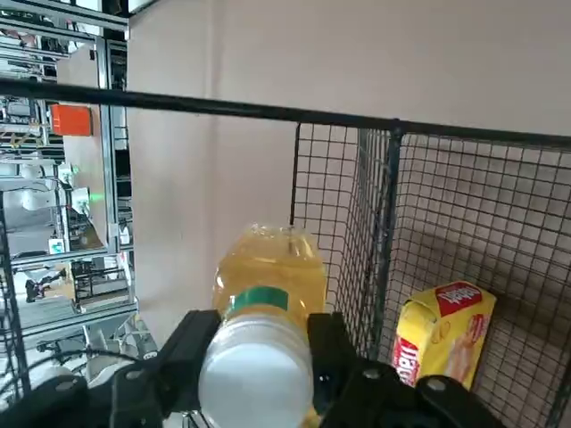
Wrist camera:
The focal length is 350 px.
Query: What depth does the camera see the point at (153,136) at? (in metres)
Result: Approx. 1.109m
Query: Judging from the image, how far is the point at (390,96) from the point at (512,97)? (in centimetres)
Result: Approx. 12.8cm
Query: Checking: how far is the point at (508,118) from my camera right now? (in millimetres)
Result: Approx. 298mm
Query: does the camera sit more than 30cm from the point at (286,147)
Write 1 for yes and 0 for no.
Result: 1
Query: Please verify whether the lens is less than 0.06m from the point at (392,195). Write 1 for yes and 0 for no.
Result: 0
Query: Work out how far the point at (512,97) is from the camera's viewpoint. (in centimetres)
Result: Approx. 29.4cm
